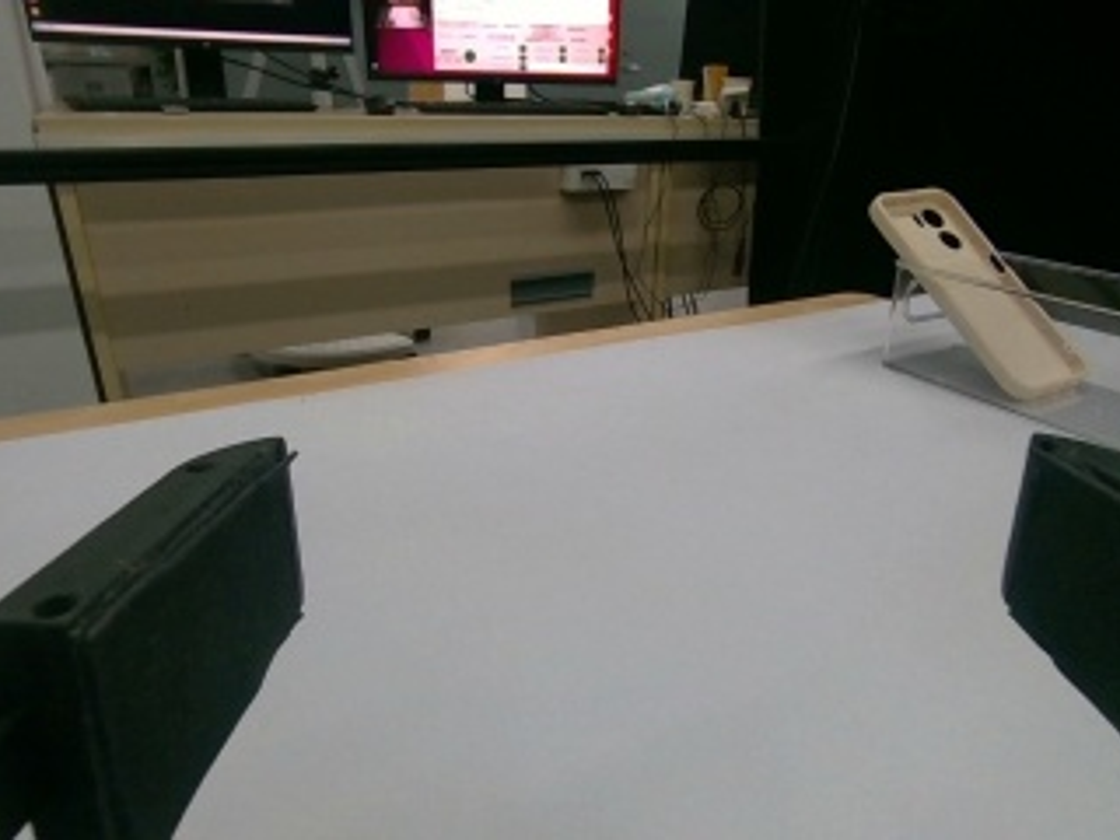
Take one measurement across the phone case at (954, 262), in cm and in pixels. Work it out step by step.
Real size ≈ 17.2 cm
Endpoints: (899, 192), (1057, 392)
Size in the image = sqrt((1057 - 899)^2 + (392 - 192)^2) = 255 px
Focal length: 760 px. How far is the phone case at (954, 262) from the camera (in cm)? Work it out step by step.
Distance = focal length * real size / size in the image = 760 * 17.2 / 255 = 51.3 cm
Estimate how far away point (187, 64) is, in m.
1.633
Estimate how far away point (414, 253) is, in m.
1.535
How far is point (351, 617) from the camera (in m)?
0.266
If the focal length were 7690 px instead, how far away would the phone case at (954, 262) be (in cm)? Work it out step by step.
Distance = focal length * real size / size in the image = 7690 * 17.2 / 255 = 518.7 cm
